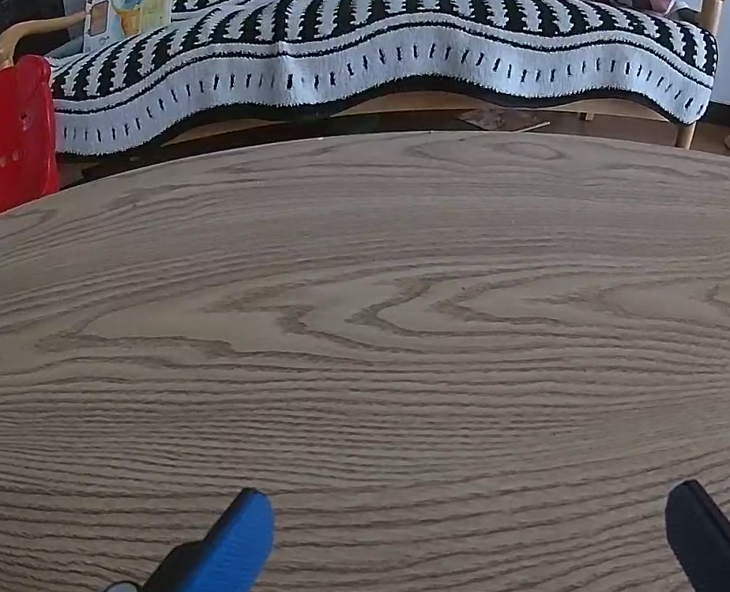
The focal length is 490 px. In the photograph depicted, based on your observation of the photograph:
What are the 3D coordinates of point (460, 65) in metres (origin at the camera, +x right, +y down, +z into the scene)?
(0.157, -0.436, 0.824)

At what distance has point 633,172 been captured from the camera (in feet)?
1.051

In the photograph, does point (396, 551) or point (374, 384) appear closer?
point (396, 551)

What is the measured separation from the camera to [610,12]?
2.600ft

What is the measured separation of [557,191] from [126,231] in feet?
0.985

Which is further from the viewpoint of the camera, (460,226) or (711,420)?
(460,226)

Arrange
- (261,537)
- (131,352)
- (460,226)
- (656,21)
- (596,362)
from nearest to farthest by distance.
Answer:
(261,537) → (596,362) → (131,352) → (460,226) → (656,21)

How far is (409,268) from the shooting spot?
25.0 centimetres

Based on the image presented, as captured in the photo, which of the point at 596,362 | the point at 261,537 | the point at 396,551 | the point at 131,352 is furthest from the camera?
the point at 131,352

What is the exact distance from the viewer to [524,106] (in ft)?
2.860

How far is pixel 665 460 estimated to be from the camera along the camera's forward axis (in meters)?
0.153

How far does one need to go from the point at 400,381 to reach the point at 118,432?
131 millimetres

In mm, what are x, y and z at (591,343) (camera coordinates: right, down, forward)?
(102, 20, 201)

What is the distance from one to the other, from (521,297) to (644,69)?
0.891m

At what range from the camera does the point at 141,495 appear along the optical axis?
0.553 feet

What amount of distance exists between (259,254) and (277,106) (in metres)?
0.686

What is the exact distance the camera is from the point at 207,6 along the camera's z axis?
114.2 centimetres

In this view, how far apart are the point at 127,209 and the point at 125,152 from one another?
0.689 meters

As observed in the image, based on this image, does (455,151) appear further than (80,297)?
Yes

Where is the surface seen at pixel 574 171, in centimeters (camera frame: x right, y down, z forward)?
(14.7, -9.5, 32.1)

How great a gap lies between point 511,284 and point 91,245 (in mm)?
288

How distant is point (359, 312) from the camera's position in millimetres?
230

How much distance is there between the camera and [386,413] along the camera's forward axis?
186 mm
